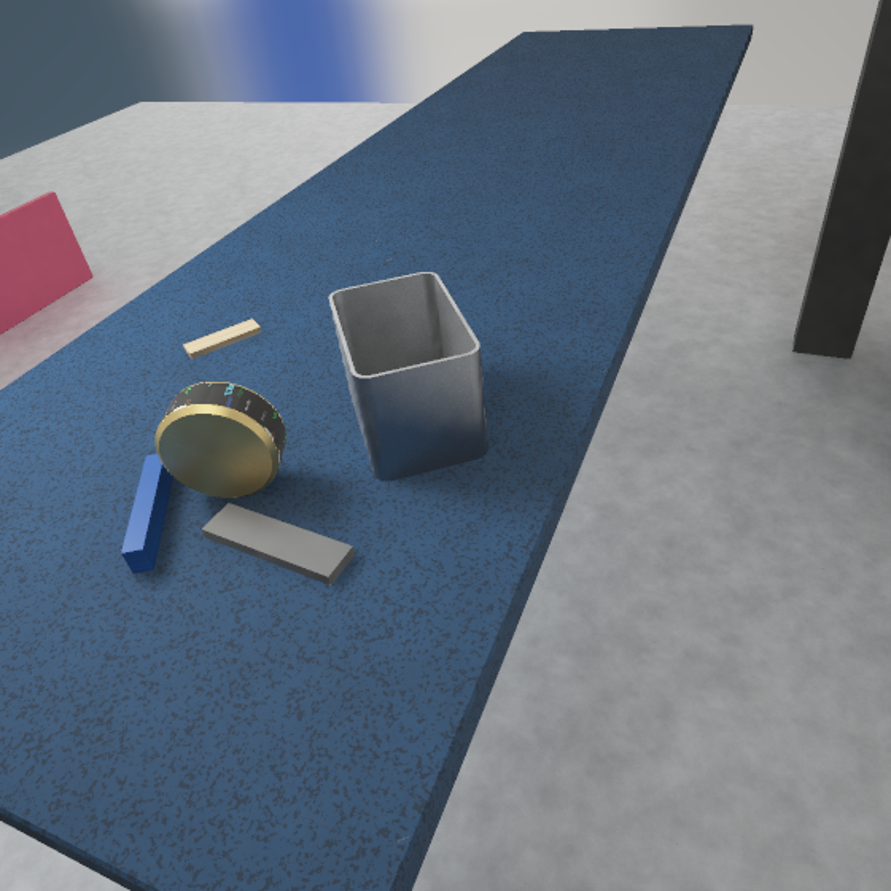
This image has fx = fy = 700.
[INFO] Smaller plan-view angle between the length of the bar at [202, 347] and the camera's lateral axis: 34 degrees
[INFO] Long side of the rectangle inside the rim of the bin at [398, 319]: 128 mm
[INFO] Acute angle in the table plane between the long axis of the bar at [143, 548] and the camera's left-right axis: 80 degrees
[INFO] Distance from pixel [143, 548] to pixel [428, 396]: 211 mm
